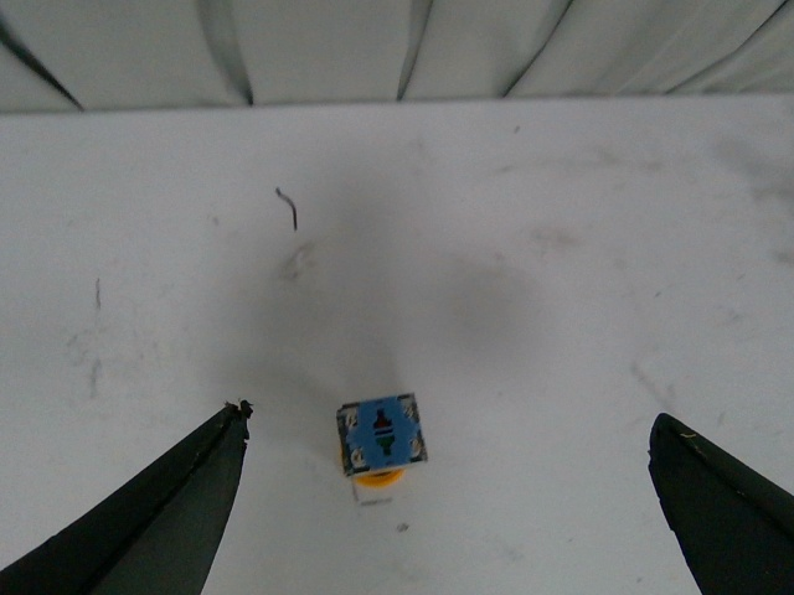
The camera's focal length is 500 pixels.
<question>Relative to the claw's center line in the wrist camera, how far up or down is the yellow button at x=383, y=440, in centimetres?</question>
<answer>Down by 8.4 cm.</answer>
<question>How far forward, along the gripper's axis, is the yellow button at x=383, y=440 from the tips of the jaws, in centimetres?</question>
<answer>~7.4 cm.</answer>
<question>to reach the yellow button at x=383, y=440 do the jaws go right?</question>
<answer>No.</answer>
